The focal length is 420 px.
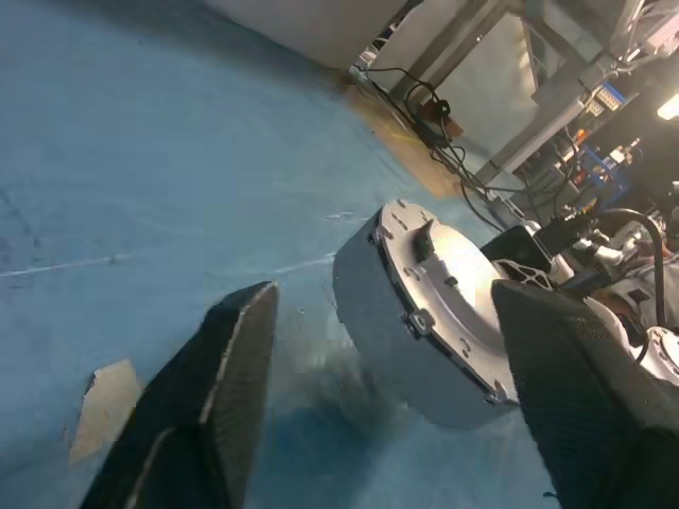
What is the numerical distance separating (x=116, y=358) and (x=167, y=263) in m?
0.059

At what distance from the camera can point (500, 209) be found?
0.845 metres

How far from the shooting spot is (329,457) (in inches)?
7.22

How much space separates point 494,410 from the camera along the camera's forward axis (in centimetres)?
13.5

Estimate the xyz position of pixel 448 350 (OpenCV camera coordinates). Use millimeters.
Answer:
(34, 29, 130)

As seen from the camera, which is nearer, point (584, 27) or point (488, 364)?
point (488, 364)

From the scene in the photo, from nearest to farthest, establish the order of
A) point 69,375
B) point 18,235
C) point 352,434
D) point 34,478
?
point 34,478 < point 69,375 < point 18,235 < point 352,434

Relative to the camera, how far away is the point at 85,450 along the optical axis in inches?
4.95

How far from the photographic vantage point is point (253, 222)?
27.5cm

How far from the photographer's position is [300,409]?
0.191 m

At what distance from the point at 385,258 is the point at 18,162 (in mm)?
170

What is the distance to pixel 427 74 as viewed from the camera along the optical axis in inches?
37.79

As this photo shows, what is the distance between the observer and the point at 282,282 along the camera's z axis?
0.823ft

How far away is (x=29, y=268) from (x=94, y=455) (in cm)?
7.5

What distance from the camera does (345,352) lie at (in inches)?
9.54

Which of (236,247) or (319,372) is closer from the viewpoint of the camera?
(319,372)

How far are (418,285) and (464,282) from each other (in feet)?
0.068

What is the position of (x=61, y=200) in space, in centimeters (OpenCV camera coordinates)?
(-12.4, -2.5, 18.5)

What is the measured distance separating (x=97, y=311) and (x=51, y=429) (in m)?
0.048

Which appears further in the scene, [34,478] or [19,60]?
[19,60]

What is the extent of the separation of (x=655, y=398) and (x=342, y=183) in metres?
0.375

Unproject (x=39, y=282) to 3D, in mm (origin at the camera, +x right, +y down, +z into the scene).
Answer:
(-111, 10, 153)

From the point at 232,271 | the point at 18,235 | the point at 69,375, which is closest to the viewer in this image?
the point at 69,375
